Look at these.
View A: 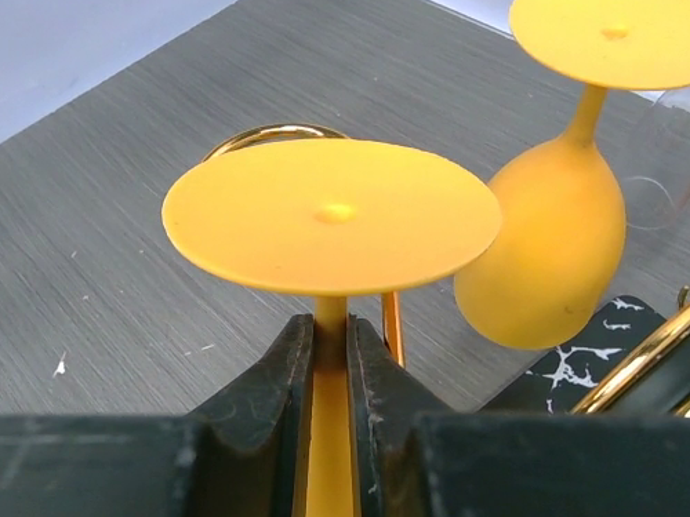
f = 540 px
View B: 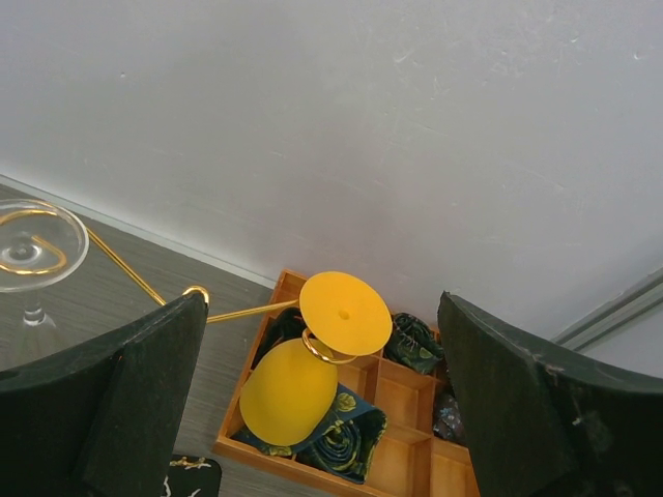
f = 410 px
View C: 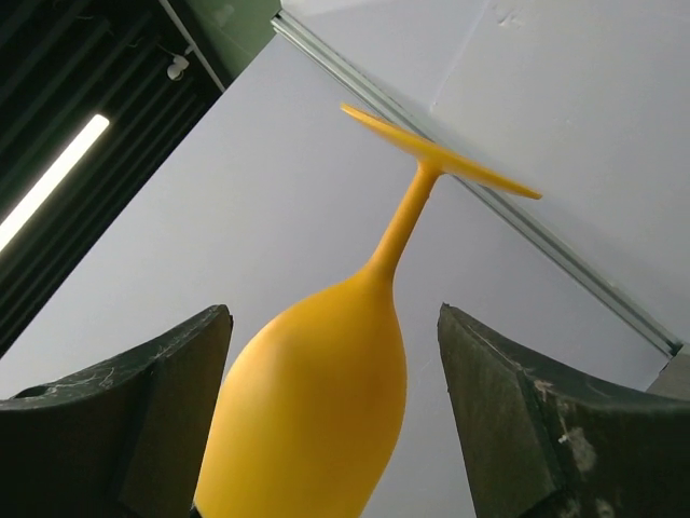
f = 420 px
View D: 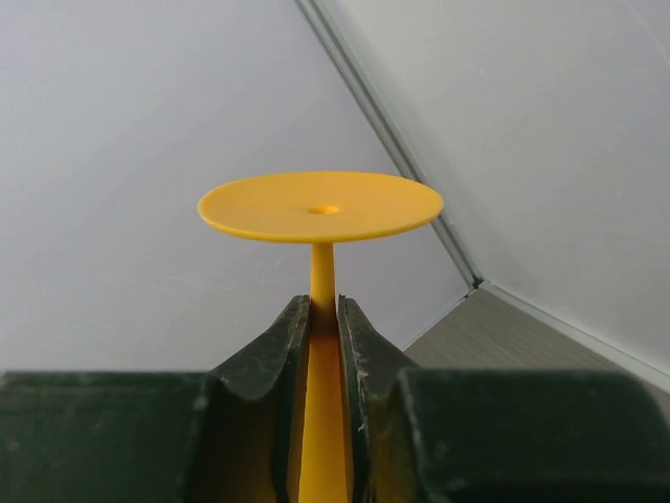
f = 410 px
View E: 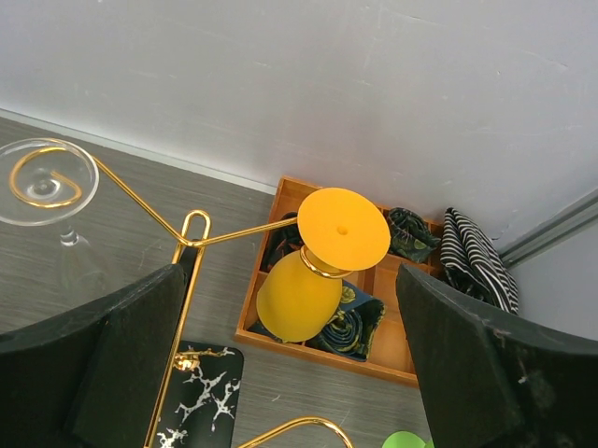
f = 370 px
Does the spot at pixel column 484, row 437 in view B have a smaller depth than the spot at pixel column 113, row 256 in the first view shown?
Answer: yes
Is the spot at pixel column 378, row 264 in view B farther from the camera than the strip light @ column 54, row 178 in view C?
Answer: no
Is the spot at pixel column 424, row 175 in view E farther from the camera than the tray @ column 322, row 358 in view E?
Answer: yes
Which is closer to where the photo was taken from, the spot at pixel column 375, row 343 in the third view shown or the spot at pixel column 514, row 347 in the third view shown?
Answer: the spot at pixel column 514, row 347 in the third view shown
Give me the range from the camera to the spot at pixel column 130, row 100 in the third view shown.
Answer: about 223.3 centimeters
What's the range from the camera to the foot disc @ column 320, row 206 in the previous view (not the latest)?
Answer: about 13.1 centimeters
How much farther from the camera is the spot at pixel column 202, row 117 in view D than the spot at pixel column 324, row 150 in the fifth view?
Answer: 10.6 centimeters
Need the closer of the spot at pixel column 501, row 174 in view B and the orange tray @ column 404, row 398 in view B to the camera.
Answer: the spot at pixel column 501, row 174 in view B
